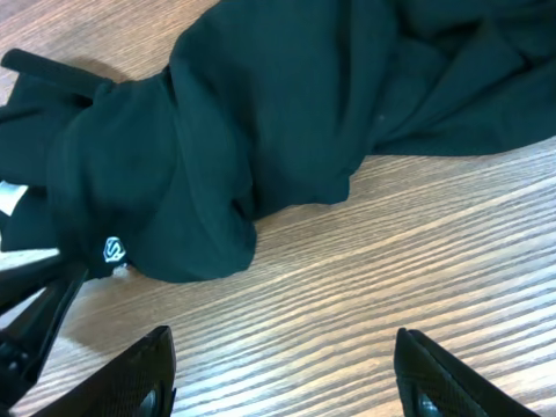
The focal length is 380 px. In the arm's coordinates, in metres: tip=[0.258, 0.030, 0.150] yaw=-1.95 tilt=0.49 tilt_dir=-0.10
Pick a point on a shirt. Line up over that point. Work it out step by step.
Shirt: at (308, 105)
Spot straight below the gripper: (328, 268)
Gap right in the image ≈ -0.009 m
Gap up in the image ≈ 0.099 m
Image right, in the arm's axes = (cos(yaw), sin(yaw)) = (cos(-1.95), sin(-1.95)) = (-0.370, -0.929)
Image up, in the arm's axes = (-sin(yaw), cos(yaw)) = (0.929, -0.370)
Move = gap right · image right + gap up · image up = -0.009 · (-0.370, -0.929) + 0.099 · (0.929, -0.370) = (0.095, -0.028) m
New position = tip + move = (0.258, 0.030) + (0.095, -0.028) = (0.353, 0.002) m
Length of the move = √(0.095² + (-0.028)²) = 0.099 m
Lined up to begin with (within 0.02 m)? 0.099 ≥ 0.02, so no
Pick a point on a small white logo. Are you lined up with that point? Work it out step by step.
Small white logo: at (112, 248)
Spot straight below the gripper: (328, 268)
Gap right in the image ≈ -0.134 m
Gap up in the image ≈ 0.014 m
Image right, in the arm's axes = (cos(yaw), sin(yaw)) = (cos(-1.95), sin(-1.95)) = (-0.370, -0.929)
Image up, in the arm's axes = (-sin(yaw), cos(yaw)) = (0.929, -0.370)
Move = gap right · image right + gap up · image up = -0.134 · (-0.370, -0.929) + 0.014 · (0.929, -0.370) = (0.063, 0.119) m
New position = tip + move = (0.258, 0.030) + (0.063, 0.119) = (0.321, 0.149) m
Length of the move = √(0.063² + 0.119²) = 0.135 m
Lined up (within 0.02 m)? 0.135 ≥ 0.02, so no
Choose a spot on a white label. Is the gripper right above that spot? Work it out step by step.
White label: at (6, 197)
Spot straight below the gripper: (328, 268)
Gap right in the image ≈ -0.224 m
Gap up in the image ≈ 0.048 m
Image right, in the arm's axes = (cos(yaw), sin(yaw)) = (cos(-1.95), sin(-1.95)) = (-0.370, -0.929)
Image up, in the arm's axes = (-sin(yaw), cos(yaw)) = (0.929, -0.370)
Move = gap right · image right + gap up · image up = -0.224 · (-0.370, -0.929) + 0.048 · (0.929, -0.370) = (0.127, 0.190) m
New position = tip + move = (0.258, 0.030) + (0.127, 0.190) = (0.385, 0.220) m
Length of the move = √(0.127² + 0.190²) = 0.229 m
Lined up (within 0.02 m)? 0.229 ≥ 0.02, so no
